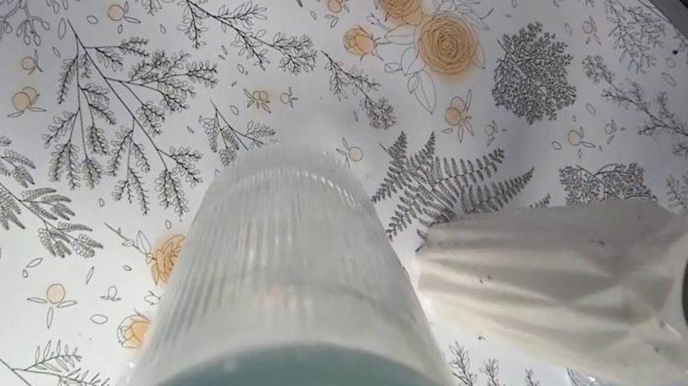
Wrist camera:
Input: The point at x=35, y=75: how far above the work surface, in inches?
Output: Approx. 0.0 inches.
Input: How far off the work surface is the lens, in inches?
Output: Approx. 12.6 inches.
